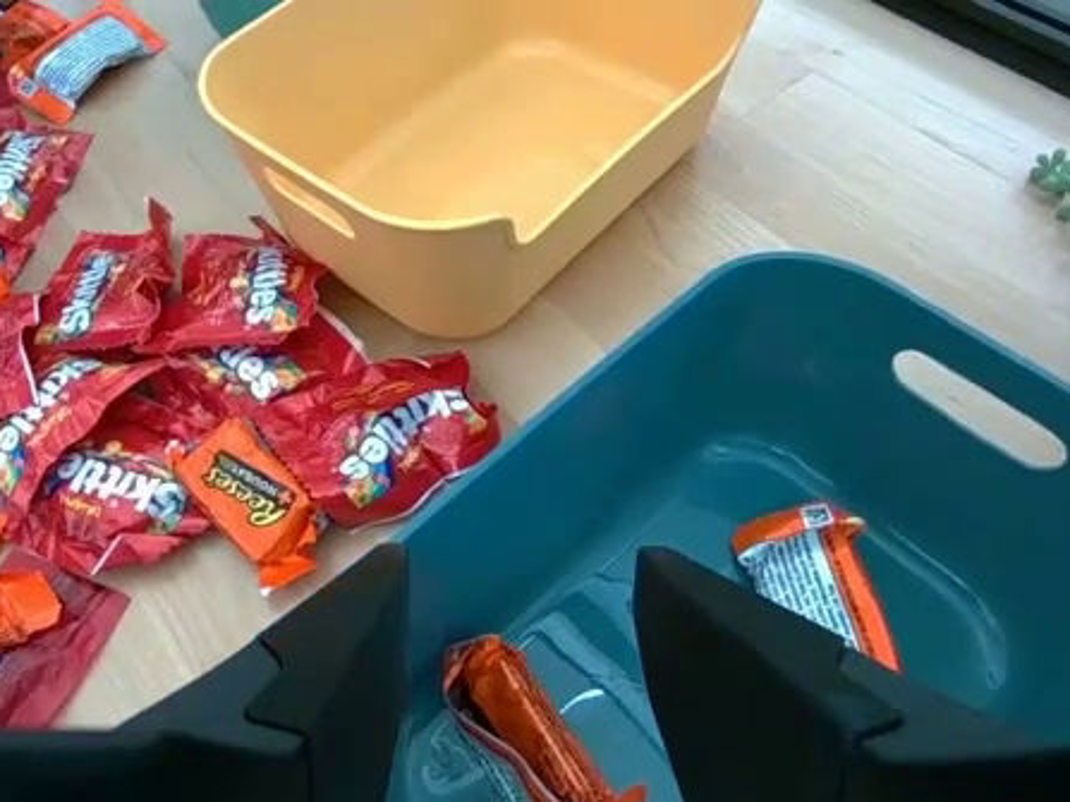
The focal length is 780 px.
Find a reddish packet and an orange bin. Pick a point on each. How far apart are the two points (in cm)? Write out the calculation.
Reddish packet: at (384, 432), depth ≈ 26.9 cm
Orange bin: at (458, 128), depth ≈ 37.2 cm
Offset across the image ≈ 14.9 cm
Depth offset = 37.2 - 26.9 = 10.3 cm
Straight-line distance = sqrt(offset across the image^2 + depth offset^2) = sqrt(14.9^2 + 10.3^2) = 18.1 cm
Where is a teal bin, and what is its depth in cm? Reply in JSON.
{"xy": [745, 417], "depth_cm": 26.1}
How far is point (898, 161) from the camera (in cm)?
34.1
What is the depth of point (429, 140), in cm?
36.9
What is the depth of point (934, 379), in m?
0.234
